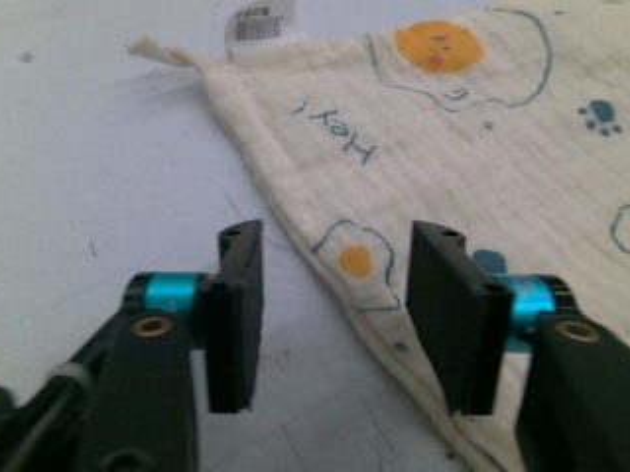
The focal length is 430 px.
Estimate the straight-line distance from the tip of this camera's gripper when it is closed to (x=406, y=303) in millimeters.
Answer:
23

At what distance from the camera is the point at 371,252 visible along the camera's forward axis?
129mm

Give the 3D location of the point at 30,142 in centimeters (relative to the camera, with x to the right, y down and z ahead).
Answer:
(-9.8, -3.2, 14.2)

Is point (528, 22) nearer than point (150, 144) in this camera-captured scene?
No

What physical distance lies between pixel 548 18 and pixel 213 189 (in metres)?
0.179

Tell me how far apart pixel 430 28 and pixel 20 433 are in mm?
202

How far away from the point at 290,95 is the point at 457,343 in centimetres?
11.8

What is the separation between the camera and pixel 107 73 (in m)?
0.163

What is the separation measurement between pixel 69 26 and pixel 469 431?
208 mm

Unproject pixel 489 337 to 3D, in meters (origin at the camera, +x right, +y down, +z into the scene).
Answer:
(0.028, 0.017, 0.071)

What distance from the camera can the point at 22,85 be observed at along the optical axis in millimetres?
156

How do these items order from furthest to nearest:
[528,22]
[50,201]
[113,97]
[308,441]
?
[528,22]
[113,97]
[50,201]
[308,441]

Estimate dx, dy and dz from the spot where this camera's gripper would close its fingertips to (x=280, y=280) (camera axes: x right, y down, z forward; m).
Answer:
(-0.014, 0.005, 0.008)

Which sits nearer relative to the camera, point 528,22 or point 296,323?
point 296,323

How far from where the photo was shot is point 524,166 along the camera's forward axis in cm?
15.2

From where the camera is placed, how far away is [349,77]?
171 mm

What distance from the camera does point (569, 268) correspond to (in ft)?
0.431

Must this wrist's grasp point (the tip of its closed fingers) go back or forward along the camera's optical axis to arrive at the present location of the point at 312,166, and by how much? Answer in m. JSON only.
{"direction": "forward", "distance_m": 0.031}

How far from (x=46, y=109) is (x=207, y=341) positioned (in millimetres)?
131

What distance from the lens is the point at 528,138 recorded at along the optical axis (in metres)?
0.160

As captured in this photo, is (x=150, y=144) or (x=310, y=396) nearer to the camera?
(x=310, y=396)

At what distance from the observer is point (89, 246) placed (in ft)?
0.402

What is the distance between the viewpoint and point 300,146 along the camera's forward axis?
149 millimetres

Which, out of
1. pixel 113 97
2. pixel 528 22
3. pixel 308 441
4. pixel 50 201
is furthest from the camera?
pixel 528 22

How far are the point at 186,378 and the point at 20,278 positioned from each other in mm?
90

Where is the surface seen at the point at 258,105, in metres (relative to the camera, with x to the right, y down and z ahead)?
(-0.021, -0.049, 0.159)

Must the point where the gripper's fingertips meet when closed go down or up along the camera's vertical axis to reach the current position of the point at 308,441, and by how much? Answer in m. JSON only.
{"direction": "down", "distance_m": 0.041}
